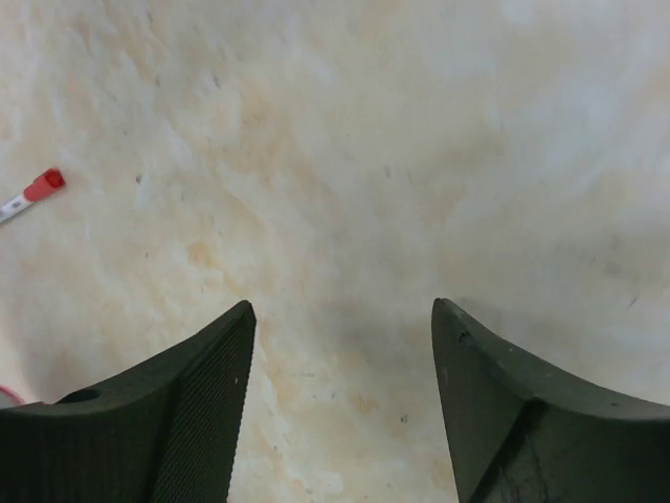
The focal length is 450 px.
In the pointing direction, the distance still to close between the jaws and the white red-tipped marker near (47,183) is 139 millimetres.
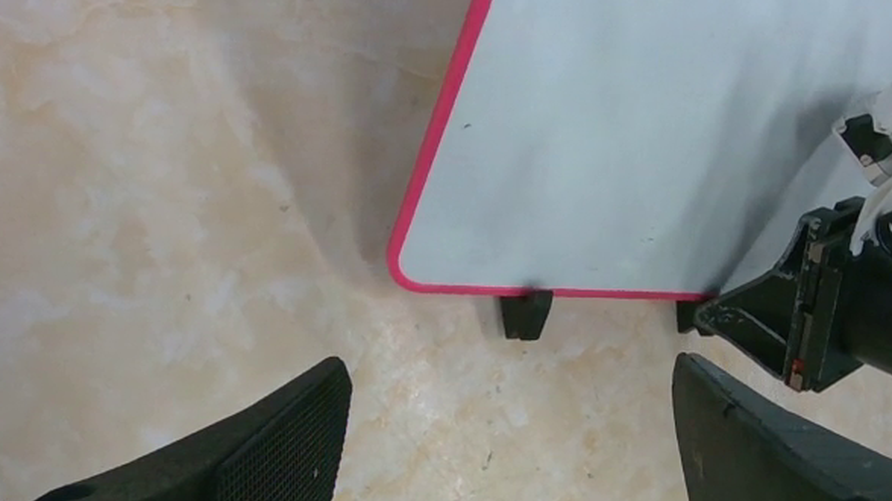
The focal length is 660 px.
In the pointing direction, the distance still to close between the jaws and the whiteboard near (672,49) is 189 millimetres.
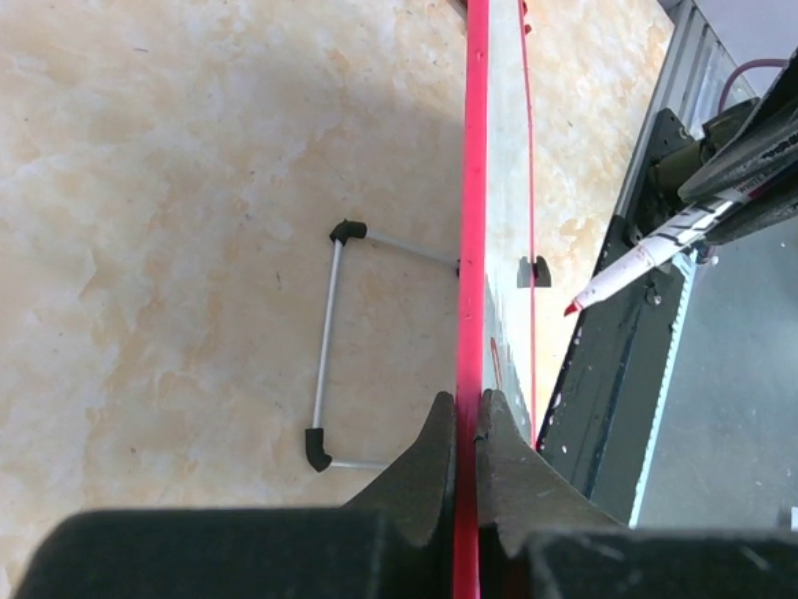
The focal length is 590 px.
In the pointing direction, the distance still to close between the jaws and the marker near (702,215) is 67 millimetres.
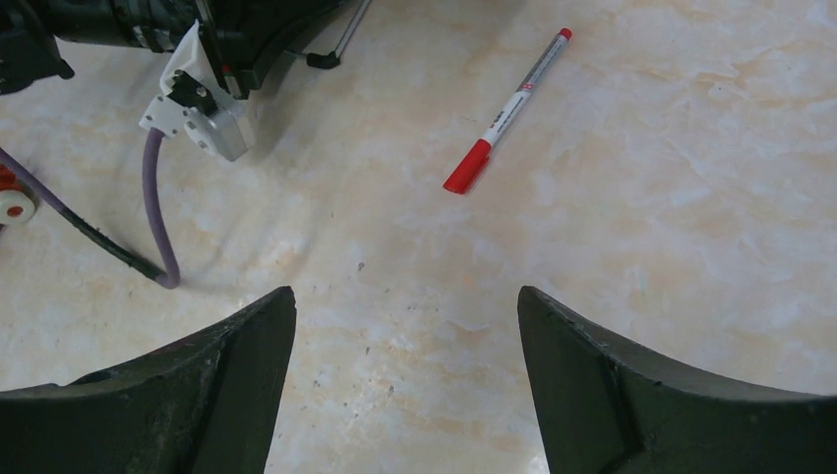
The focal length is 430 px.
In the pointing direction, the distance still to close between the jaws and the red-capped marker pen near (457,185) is 132 millimetres.
